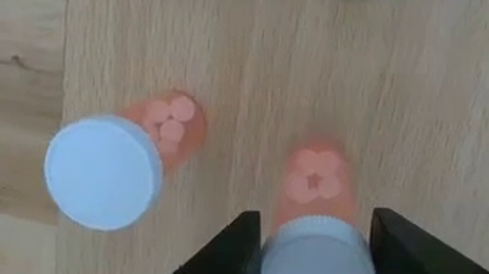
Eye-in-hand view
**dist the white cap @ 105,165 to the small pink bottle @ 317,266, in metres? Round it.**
0.05 m

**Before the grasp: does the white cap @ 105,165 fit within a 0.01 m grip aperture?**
No

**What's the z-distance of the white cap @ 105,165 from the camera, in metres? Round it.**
0.10 m

